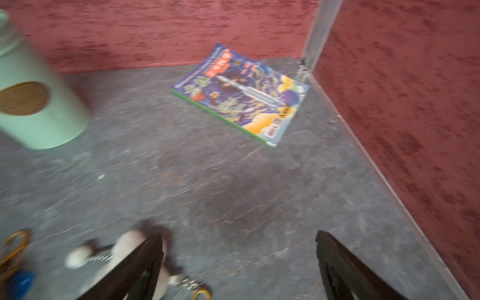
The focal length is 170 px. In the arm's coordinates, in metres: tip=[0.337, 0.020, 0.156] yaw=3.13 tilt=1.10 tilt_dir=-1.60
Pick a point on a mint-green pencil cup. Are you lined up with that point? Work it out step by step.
Mint-green pencil cup: at (44, 114)
Spot straight below the gripper: (234, 263)
Error right in the image ~ -0.289 m
Error up in the image ~ 0.169 m
Image right, in the arm's axes = (cos(yaw), sin(yaw)) = (cos(3.13), sin(3.13)) = (-1.000, 0.012)
Image up, in the arm's axes = (-sin(yaw), cos(yaw)) = (-0.012, -1.000)
Move = error right * image right + error up * image up = -0.289 * (-1.000, 0.012) + 0.169 * (-0.012, -1.000) = (0.287, -0.172) m
Target = tip + move = (0.337, 0.020) + (0.287, -0.172) = (0.624, -0.152) m
Length of the move = sqrt(0.287**2 + (-0.172)**2) = 0.335 m
Lined up (within 0.02 m)? 0.335 >= 0.02, so no
